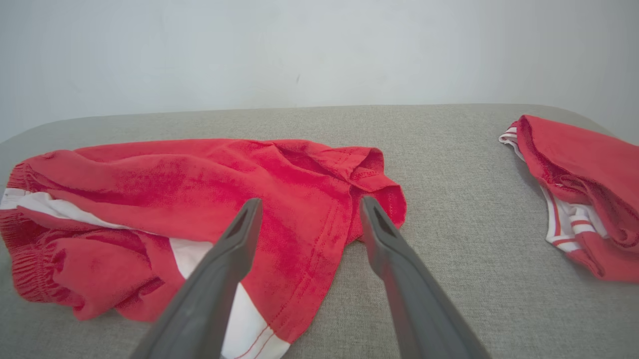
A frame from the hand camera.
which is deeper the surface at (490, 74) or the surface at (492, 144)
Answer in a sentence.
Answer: Between the surface at (490, 74) and the surface at (492, 144), the object deeper in the scene is the surface at (490, 74).
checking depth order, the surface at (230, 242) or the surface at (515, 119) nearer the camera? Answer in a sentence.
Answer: Out of the surface at (230, 242) and the surface at (515, 119), closest to the camera is the surface at (230, 242).
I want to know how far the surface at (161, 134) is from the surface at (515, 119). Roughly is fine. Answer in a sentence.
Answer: As the crow flies, the surface at (161, 134) to the surface at (515, 119) is 49 centimetres.
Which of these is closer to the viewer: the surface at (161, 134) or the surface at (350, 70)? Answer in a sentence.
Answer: When the surface at (161, 134) and the surface at (350, 70) are compared by distance to the camera, the closer is the surface at (161, 134).
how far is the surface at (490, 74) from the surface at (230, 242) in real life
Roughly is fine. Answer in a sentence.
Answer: The surface at (490, 74) lies at a distance from the surface at (230, 242) of about 64 centimetres.
